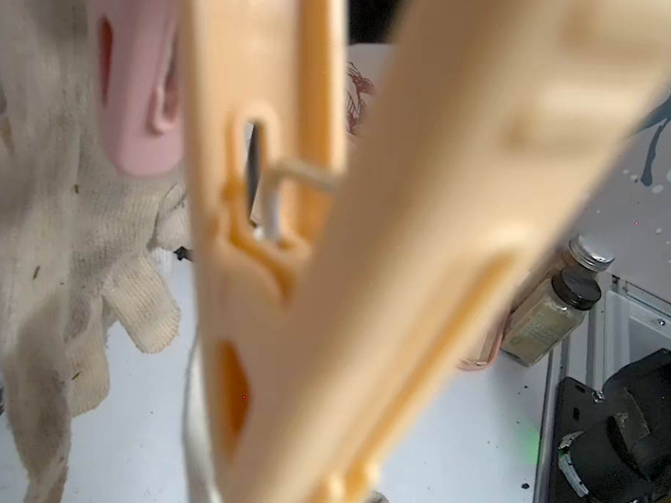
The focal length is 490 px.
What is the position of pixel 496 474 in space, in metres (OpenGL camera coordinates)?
(0.145, -0.196, -0.482)

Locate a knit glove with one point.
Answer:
(44, 233)

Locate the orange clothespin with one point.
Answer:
(311,309)

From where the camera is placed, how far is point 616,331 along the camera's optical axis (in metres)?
0.677

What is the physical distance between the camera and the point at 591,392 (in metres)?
0.579

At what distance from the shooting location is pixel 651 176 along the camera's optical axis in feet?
2.207

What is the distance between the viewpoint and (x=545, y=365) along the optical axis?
59.8 cm

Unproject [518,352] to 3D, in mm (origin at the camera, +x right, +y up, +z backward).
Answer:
(195, -106, -583)

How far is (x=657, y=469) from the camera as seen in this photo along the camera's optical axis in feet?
1.411

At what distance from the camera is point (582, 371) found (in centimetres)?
61.1

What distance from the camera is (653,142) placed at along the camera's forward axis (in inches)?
25.72

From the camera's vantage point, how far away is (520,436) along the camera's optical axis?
521mm
